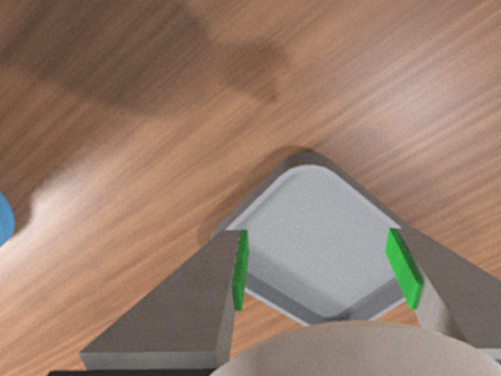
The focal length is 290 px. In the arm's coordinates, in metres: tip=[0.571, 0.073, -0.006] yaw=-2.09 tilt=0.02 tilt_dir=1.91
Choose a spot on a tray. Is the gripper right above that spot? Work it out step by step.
Tray: at (317, 243)
Going straight down, the gripper lands at: (302, 136)
Gap right in the image ≈ 0.013 m
Gap up in the image ≈ -0.088 m
Image right, in the arm's axes = (cos(yaw), sin(yaw)) = (cos(-2.09), sin(-2.09)) = (-0.496, -0.868)
Image up, in the arm's axes = (-sin(yaw), cos(yaw)) = (0.868, -0.496)
Move = gap right × image right + gap up × image up = 0.013 × (-0.496, -0.868) + (-0.088) × (0.868, -0.496) = (-0.083, 0.032) m
Target = tip + move = (0.571, 0.073) + (-0.083, 0.032) = (0.488, 0.105) m
Length of the move = √((-0.083)² + 0.032²) = 0.089 m
Lined up (within 0.02 m)? 0.089 ≥ 0.02, so no
